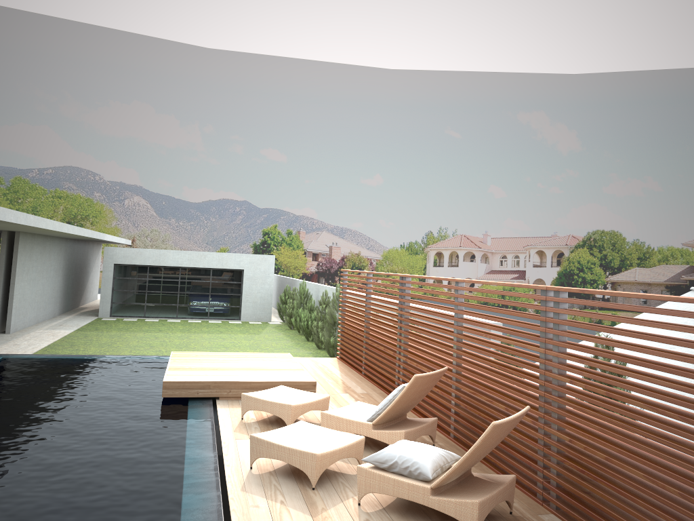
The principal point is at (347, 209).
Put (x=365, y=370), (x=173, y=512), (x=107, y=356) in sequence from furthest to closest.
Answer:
(x=107, y=356) → (x=365, y=370) → (x=173, y=512)

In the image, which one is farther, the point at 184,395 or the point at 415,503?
the point at 184,395

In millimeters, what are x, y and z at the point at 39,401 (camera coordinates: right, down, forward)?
(-3736, 2329, 7280)

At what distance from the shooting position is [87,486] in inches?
186

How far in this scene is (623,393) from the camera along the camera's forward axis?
409 cm

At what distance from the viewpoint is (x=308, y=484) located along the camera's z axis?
498 centimetres

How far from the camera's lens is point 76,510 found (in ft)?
14.1

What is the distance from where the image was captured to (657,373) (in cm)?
1064

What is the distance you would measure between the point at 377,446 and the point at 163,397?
120 inches

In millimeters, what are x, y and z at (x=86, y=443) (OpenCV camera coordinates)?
(-2526, 2258, 5807)

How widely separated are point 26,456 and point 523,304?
4.61m

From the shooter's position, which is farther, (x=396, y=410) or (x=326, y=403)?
(x=326, y=403)

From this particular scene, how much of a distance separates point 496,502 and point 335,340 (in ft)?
36.9

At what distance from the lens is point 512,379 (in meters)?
5.37

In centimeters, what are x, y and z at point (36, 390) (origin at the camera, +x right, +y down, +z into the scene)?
(-409, 237, 789)

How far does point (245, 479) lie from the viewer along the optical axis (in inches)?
198

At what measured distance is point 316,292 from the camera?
2148cm

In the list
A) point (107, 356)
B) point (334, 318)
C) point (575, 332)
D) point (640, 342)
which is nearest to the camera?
point (575, 332)

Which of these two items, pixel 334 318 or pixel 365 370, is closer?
pixel 365 370

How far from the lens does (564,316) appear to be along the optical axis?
4787 mm

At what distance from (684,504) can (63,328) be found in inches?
764

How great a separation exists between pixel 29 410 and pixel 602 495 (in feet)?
20.0

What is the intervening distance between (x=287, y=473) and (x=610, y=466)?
2.63 m
